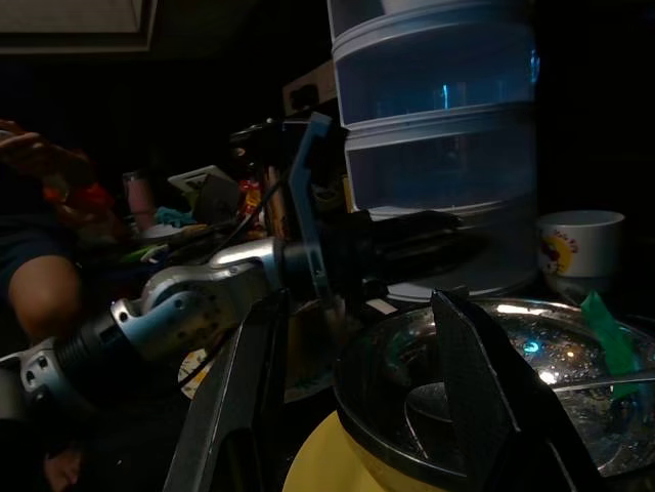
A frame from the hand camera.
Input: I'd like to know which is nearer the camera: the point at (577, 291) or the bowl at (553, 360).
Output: The bowl at (553, 360) is nearer.
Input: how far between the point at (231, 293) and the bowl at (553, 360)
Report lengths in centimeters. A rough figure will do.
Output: roughly 20 cm
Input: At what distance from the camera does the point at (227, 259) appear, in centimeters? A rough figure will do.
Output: 28 cm from the camera.
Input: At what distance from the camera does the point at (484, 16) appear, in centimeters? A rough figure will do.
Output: The point at (484, 16) sits about 41 cm away.
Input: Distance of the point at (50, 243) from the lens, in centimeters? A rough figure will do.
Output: Roughly 95 cm.
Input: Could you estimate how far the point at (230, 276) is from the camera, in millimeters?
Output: 268 mm or so.
